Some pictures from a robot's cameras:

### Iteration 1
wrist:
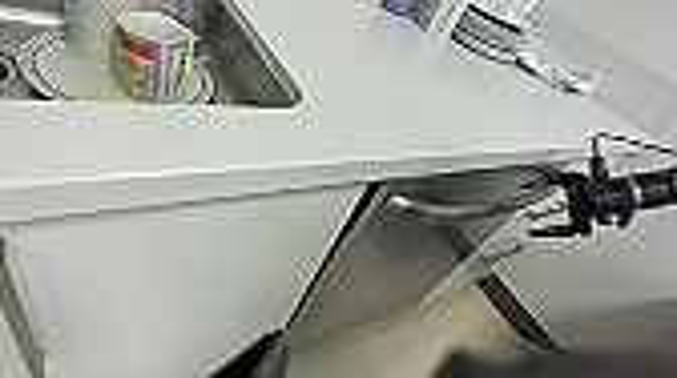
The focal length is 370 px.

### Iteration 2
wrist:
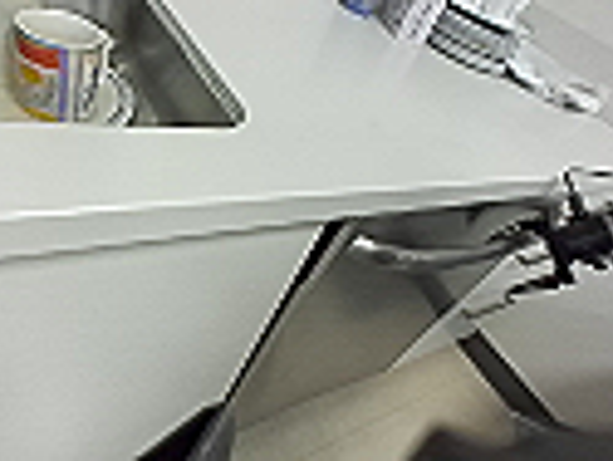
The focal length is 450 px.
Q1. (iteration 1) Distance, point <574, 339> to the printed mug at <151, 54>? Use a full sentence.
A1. The distance separating point <574, 339> and the printed mug at <151, 54> is roughly 1.647 metres.

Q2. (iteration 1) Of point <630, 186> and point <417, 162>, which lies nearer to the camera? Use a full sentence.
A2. Comparing point <630, 186> and point <417, 162>, the smaller distance from the camera belongs to point <417, 162>.

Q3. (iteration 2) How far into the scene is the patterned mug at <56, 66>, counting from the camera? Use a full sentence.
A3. The camera sees the patterned mug at <56, 66> at a depth of 0.496 metres.

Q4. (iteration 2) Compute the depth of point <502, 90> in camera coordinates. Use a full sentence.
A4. Point <502, 90> is at a depth of 1.047 metres.

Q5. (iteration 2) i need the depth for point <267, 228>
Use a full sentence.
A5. Point <267, 228> is at a depth of 0.482 metres.

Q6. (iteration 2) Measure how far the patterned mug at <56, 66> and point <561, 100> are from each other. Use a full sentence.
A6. The distance of the patterned mug at <56, 66> from point <561, 100> is about 1.127 metres.

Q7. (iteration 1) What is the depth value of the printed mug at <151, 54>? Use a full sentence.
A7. The printed mug at <151, 54> lies at roughly 0.513 metres from the camera.

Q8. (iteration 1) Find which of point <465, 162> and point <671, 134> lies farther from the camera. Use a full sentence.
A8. Of point <465, 162> and point <671, 134>, the more remote from the camera is point <671, 134>.

